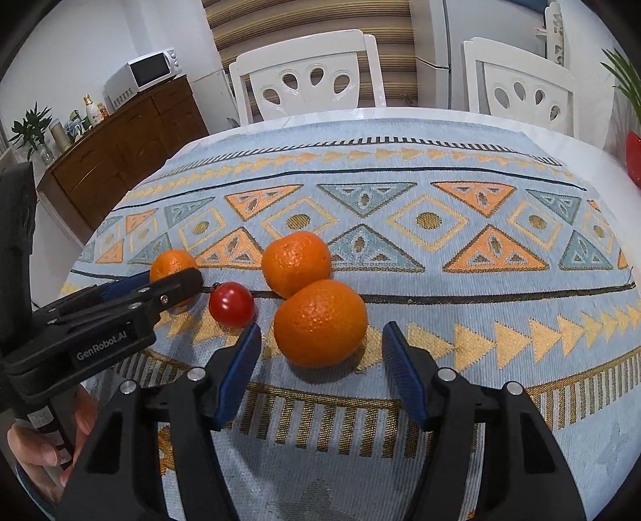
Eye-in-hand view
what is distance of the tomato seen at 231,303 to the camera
13.5 cm
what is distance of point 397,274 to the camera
14.8 cm
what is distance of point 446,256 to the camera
14.8 cm
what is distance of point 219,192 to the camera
24.5 cm
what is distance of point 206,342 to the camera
14.4 cm
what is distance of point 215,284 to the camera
17.2 cm
